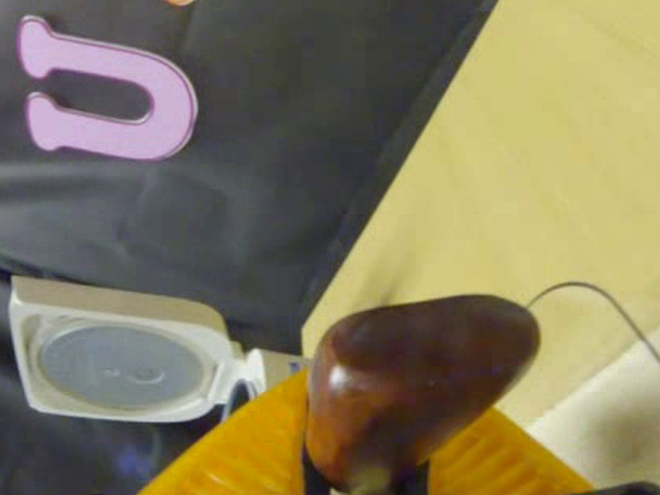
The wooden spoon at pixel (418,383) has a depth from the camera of 0.073 m.
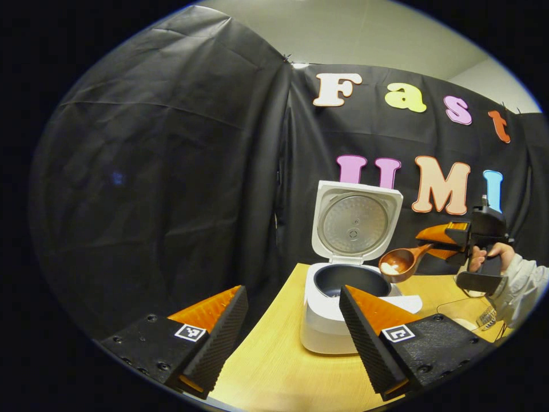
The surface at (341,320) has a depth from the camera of 0.221 m.
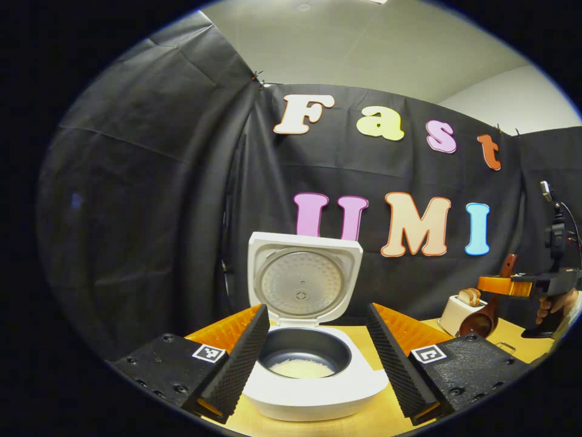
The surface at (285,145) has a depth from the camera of 0.855 m.
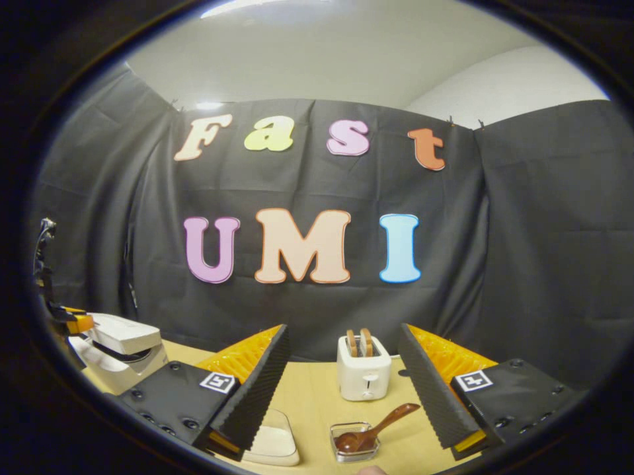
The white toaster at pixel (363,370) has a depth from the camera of 0.378 m.
